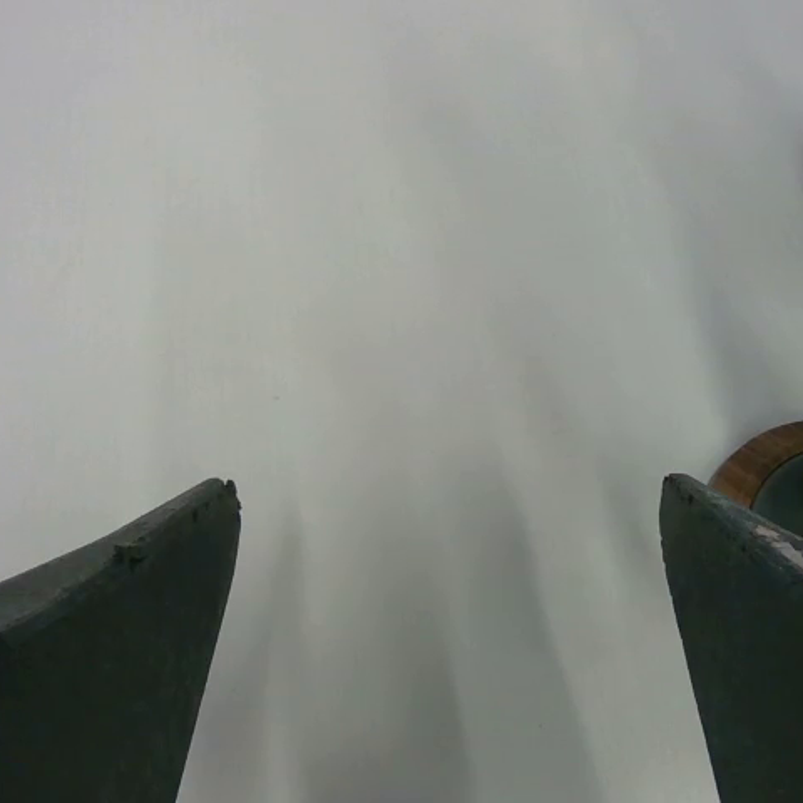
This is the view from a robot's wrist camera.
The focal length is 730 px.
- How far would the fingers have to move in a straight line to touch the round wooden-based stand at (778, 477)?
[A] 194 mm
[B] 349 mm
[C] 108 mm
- C
